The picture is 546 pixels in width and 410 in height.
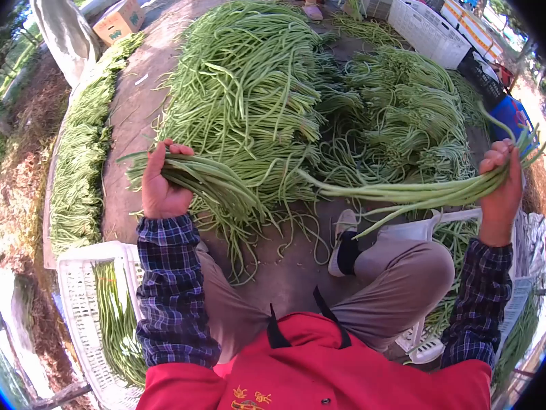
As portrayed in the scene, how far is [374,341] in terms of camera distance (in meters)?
0.345

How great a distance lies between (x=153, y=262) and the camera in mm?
238

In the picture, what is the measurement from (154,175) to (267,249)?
0.542 metres

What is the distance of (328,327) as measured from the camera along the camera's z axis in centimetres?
35.9

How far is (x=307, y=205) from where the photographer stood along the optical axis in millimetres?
763

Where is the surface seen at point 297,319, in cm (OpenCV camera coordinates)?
(5.4, 23.3, 38.5)

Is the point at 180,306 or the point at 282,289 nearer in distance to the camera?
the point at 180,306

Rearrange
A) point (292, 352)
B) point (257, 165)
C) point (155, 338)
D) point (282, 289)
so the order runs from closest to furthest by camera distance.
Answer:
point (155, 338)
point (292, 352)
point (257, 165)
point (282, 289)

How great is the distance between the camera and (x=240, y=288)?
730 millimetres

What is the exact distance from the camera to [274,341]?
0.333 metres

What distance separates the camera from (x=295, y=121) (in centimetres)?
61.6

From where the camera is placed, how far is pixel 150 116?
0.926 meters

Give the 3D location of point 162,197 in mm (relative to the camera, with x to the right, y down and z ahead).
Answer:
(-149, -11, 257)

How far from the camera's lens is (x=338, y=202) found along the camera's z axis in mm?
776

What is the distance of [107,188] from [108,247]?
18.04 inches

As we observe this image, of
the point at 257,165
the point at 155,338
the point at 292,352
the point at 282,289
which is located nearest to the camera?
the point at 155,338

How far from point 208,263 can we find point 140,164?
20.8 cm

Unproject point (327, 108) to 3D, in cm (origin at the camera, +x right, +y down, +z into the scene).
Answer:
(23.6, -40.6, 80.2)

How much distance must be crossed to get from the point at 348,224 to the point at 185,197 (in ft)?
1.850

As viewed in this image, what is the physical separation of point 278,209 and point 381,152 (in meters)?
0.506

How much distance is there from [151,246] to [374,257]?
0.485 m

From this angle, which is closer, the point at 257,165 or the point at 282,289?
the point at 257,165
